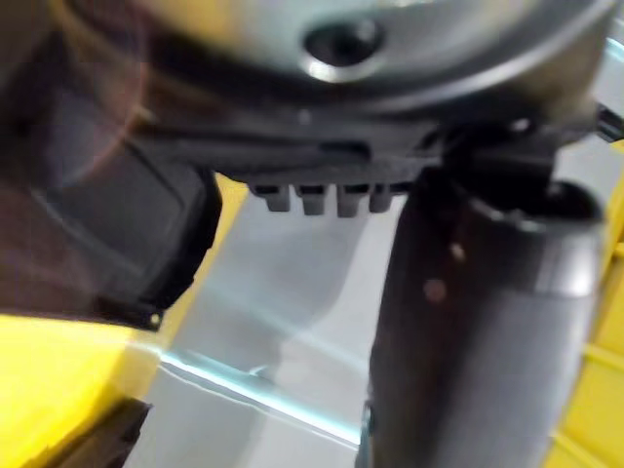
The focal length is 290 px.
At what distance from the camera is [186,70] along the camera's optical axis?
0.04 meters

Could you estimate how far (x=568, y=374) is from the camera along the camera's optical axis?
0.153ft

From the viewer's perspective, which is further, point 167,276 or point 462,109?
point 167,276

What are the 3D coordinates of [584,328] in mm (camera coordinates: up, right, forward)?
(-12, 40, 44)

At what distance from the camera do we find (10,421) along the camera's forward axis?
5.08 inches

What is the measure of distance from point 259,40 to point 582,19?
44 mm

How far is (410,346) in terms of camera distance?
0.187 ft

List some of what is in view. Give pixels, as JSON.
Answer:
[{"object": "dark housing wall", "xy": [107, 223]}]

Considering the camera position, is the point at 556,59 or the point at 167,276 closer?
the point at 556,59

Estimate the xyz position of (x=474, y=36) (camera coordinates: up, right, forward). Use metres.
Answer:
(0.029, 0.020, 0.040)

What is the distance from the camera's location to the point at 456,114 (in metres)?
0.05

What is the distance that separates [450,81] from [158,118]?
0.05m

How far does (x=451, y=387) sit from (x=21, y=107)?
163mm

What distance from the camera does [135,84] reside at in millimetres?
47

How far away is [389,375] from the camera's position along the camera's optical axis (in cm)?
6.3

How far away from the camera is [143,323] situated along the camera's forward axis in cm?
16.6
